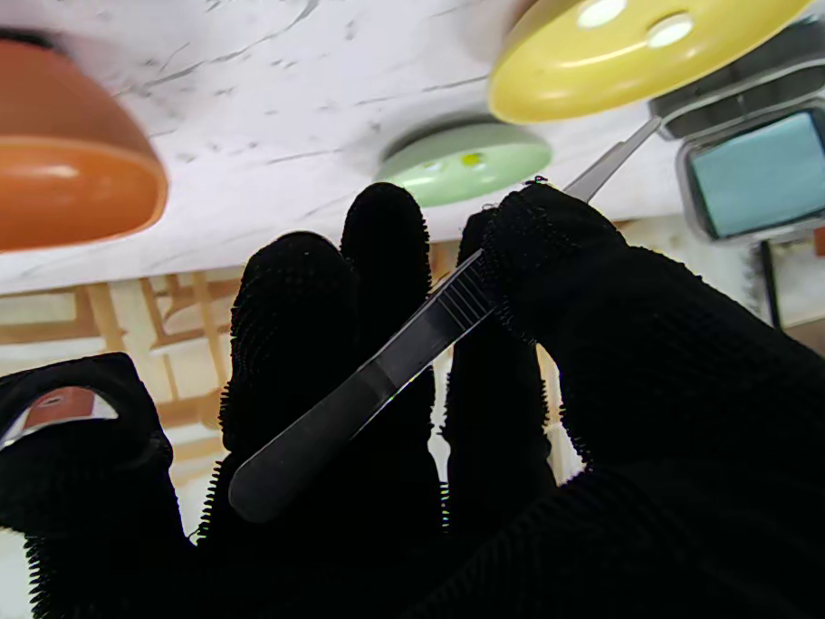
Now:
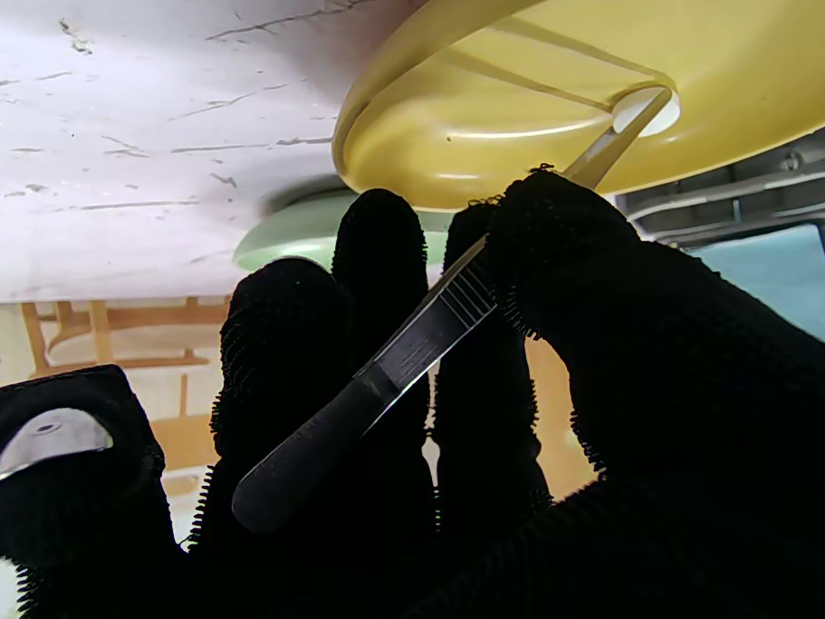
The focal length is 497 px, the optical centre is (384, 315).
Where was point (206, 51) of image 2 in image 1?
[412, 27]
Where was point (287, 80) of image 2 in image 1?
[449, 41]
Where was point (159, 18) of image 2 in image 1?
[399, 10]
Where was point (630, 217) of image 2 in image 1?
[663, 121]
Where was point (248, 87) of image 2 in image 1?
[425, 48]
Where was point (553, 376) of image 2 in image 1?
hidden
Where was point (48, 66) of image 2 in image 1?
[323, 47]
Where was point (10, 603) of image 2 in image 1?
hidden
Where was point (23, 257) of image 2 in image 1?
[192, 218]
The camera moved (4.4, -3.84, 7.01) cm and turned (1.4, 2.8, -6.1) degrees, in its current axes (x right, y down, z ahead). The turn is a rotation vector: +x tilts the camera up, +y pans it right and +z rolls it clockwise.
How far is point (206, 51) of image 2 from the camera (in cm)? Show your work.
Match in image 1: (412, 27)
Lens distortion: small
Corrected for the turn = (412, 27) rotated by (-1.4, -2.8, 6.1) degrees = (417, 47)
Parallax in x = 417 - 206 = 211 px
Pixels from centre = 417 - 384 = 33 px
Depth = (focal length · move right - pixels from centre · move ahead) / parallax = (497 · 4.4 - 33 · 7.01) / 211 = (2186.8 - 231.33) / 211 = 1955.47 / 211 = 9.3 cm
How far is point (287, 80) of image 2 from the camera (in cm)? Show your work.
Match in image 1: (449, 41)
Lens distortion: small
Corrected for the turn = (449, 41) rotated by (-1.4, -2.8, 6.1) degrees = (451, 65)
Parallax in x = 451 - 287 = 164 px
Pixels from centre = 451 - 384 = 67 px
Depth = (focal length · move right - pixels from centre · move ahead) / parallax = (497 · 4.4 - 67 · 7.01) / 164 = (2186.8 - 469.67) / 164 = 1717.13 / 164 = 10.5 cm
